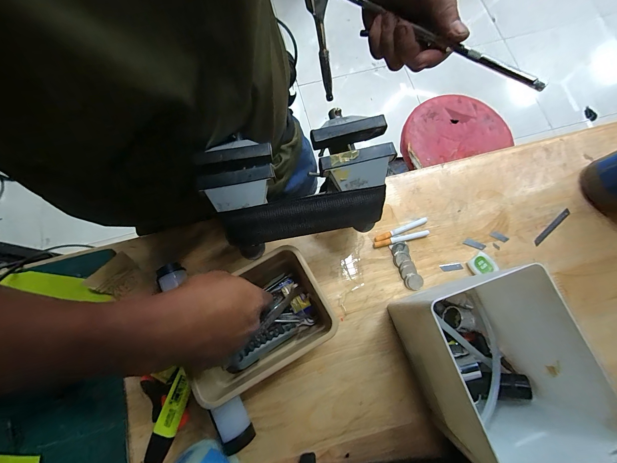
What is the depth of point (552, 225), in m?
0.405
